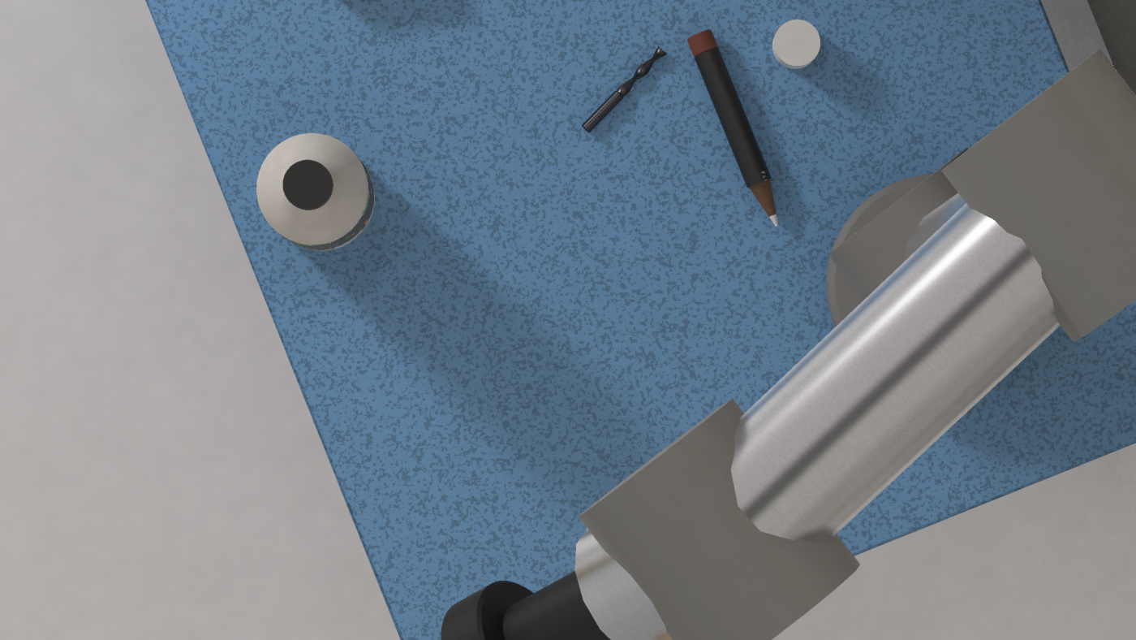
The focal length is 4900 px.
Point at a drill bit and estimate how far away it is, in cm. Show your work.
Position in the image: (621, 92)
Edges: (585, 129), (662, 49)
Span in the image = sqrt((662 - 585)^2 + (129 - 49)^2) = 111 px
Physical span ≈ 7.1 cm
Distance = focal length * physical span / span in the image = 4900 * 7.1 / 111 = 313.4 cm
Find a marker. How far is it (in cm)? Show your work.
Position in the image: (733, 119)
Edges: (698, 33), (777, 226)
Span in the image = sqrt((777 - 698)^2 + (226 - 33)^2) = 209 px
Physical span ≈ 13.2 cm
Distance = focal length * physical span / span in the image = 4900 * 13.2 / 209 = 309.5 cm
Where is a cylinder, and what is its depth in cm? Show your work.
Position in the image: (796, 44)
Edges: (785, 66), (807, 22)
Span in the image = sqrt((807 - 785)^2 + (66 - 22)^2) = 49 px
Physical span ≈ 3.1 cm
Distance = focal length * physical span / span in the image = 4900 * 3.1 / 49 = 310.0 cm
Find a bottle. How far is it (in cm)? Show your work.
Position in the image: (316, 192)
Edges: (277, 231), (354, 153)
Span in the image = sqrt((354 - 277)^2 + (231 - 153)^2) = 110 px
Physical span ≈ 6.7 cm
Distance = focal length * physical span / span in the image = 4900 * 6.7 / 110 = 298.5 cm
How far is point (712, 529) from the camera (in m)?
2.608
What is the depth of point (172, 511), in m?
3.988
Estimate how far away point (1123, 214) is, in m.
2.526
